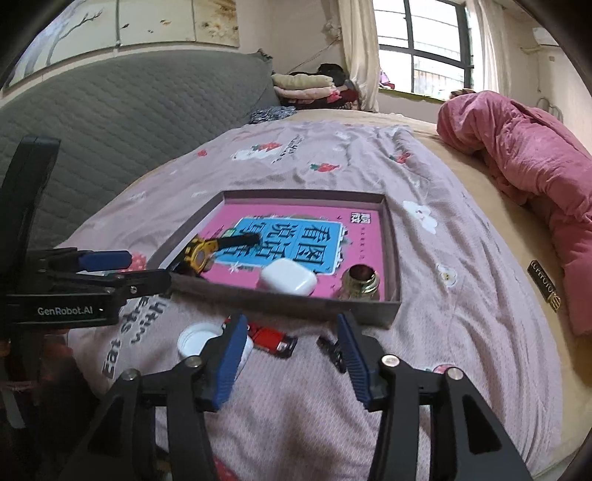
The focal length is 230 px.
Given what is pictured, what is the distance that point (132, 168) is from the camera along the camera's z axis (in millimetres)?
618

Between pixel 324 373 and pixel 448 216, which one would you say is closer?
pixel 324 373

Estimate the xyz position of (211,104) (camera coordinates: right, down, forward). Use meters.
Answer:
(-0.431, -0.814, 0.934)

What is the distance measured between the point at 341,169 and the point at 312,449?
0.533 metres

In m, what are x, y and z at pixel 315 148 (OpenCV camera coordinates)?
(0.065, -0.333, 0.629)

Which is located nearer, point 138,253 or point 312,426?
point 312,426

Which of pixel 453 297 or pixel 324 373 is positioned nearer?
pixel 324 373

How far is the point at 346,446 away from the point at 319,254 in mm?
221

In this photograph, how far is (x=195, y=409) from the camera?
0.054m

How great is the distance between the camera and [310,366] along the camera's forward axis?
0.191 m

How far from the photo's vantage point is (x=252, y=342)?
20.7 centimetres

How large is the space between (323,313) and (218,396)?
15.5 cm

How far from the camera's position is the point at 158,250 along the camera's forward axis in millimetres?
282

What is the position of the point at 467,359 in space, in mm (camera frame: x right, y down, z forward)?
(175, 102, 162)

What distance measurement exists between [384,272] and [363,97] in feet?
8.330

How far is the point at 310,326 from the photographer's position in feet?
0.710

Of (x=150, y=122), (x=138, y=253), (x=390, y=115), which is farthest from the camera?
(x=390, y=115)

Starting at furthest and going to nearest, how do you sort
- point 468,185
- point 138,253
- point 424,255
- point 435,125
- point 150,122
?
point 435,125 > point 150,122 > point 468,185 > point 138,253 > point 424,255

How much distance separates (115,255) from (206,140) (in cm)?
101.0

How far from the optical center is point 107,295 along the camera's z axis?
0.281 feet

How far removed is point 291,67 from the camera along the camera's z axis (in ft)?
6.114

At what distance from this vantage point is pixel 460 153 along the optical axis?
26.69 inches

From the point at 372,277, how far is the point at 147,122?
94.4 centimetres
